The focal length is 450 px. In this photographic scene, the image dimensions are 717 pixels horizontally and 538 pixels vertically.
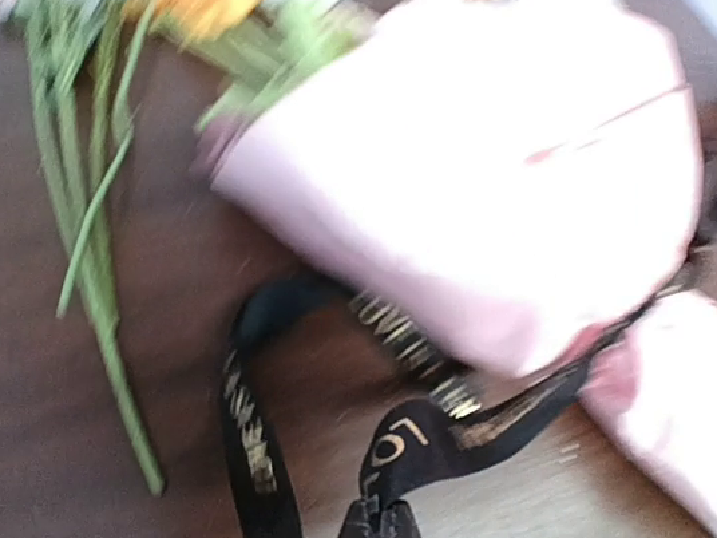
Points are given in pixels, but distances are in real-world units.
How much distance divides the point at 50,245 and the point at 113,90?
124 mm

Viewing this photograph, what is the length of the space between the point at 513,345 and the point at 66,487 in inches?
8.98

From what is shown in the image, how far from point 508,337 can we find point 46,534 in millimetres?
248

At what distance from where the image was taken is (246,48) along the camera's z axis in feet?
0.972

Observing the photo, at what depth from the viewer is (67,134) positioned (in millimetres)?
251

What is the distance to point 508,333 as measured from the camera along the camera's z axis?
166 mm

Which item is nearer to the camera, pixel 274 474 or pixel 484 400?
pixel 274 474

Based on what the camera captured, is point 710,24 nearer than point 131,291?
No

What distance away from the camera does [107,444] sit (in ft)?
0.632

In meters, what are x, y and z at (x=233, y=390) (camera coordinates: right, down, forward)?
(-0.059, 0.056, 0.201)

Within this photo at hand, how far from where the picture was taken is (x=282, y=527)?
0.170 meters

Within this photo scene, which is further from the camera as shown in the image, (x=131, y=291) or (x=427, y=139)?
(x=131, y=291)

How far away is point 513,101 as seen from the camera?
0.530ft

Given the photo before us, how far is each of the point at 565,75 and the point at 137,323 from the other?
0.240 m

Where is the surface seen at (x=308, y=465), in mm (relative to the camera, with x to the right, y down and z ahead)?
(-25, 95, 204)

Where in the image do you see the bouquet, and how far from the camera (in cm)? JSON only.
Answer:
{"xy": [496, 181], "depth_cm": 15.6}

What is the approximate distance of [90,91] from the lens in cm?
27.3

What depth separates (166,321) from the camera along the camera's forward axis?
22.3 centimetres
